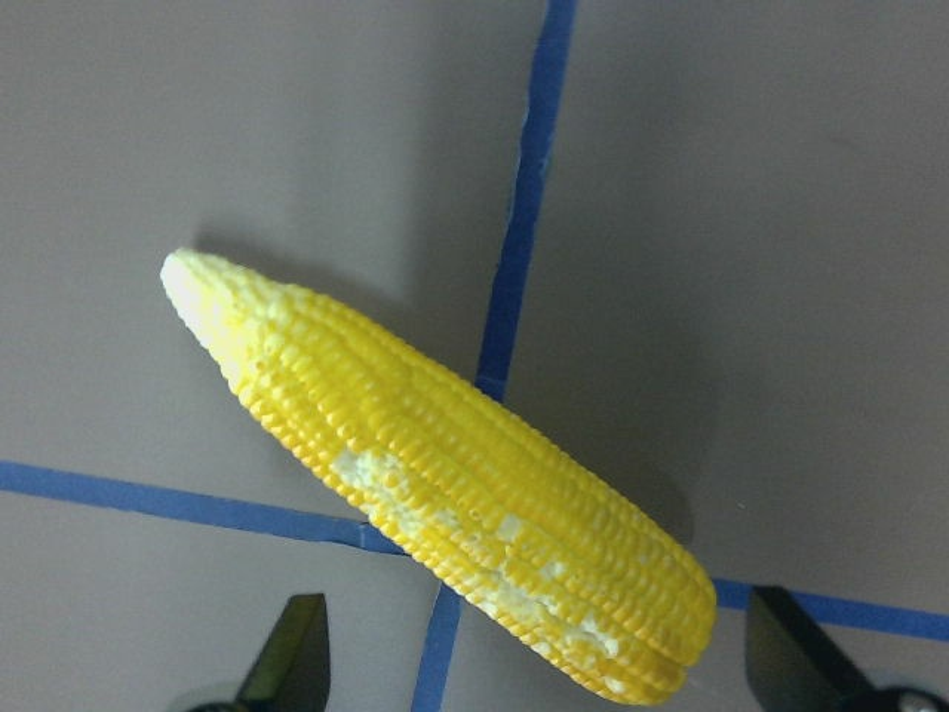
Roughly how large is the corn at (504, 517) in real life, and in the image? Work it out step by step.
Real size ~ 18.3 cm
Endpoints: (167, 261), (694, 662)
Size in the image = sqrt((694 - 167)**2 + (662 - 261)**2) = 662 px
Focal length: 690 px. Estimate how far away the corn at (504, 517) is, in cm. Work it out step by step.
Distance = focal length * real size / size in the image = 690 * 18.3 / 662 = 19.1 cm
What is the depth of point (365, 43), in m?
0.206
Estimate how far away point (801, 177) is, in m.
0.219
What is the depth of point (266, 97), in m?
0.207
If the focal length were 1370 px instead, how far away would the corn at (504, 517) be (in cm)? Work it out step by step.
Distance = focal length * real size / size in the image = 1370 * 18.3 / 662 = 37.9 cm
